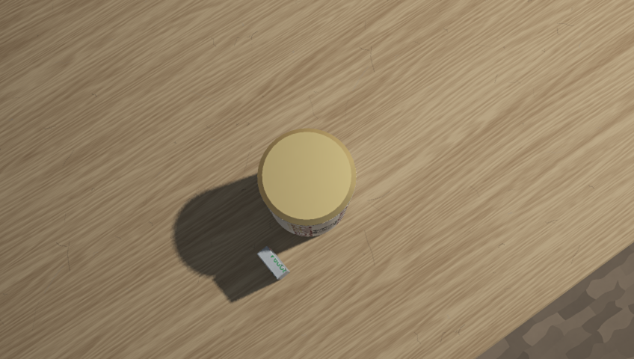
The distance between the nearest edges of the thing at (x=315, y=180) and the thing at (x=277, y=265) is 2.2 cm.
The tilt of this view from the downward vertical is 10 degrees.
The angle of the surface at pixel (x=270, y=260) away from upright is 90 degrees.
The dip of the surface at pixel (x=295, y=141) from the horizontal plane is 0 degrees.
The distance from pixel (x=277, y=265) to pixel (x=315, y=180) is 8.5 cm.
